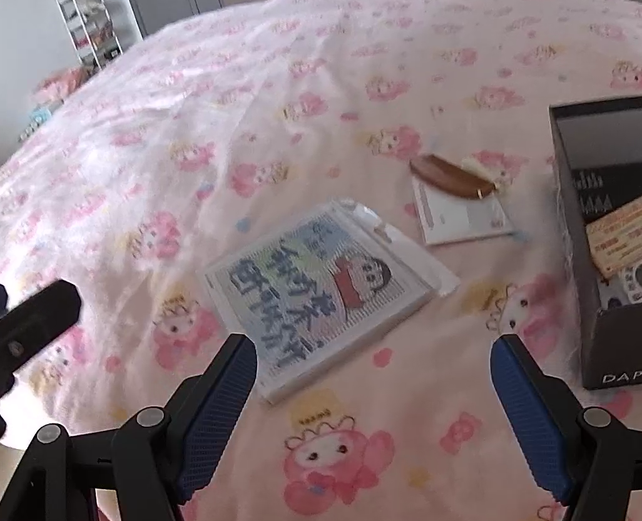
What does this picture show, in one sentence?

Two black gripper fingers with blue pads reach over a pink cartoon-print bed cover holding a plastic-wrapped cartoon item, a small white card with a brown object on it, and an open dark box.

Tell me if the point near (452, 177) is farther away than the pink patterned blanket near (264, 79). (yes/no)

No

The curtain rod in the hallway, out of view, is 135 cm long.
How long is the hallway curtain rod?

The hallway curtain rod is 135 cm long.

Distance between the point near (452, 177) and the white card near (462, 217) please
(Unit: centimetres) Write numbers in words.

Seven centimetres

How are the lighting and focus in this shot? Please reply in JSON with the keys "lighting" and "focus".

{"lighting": "soft and fairly bright", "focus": "mostly clear, a little soft in the background"}

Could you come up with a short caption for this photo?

A gripper's-eye view of a bagged cartoon item and an open dark box on a pink bedspread.

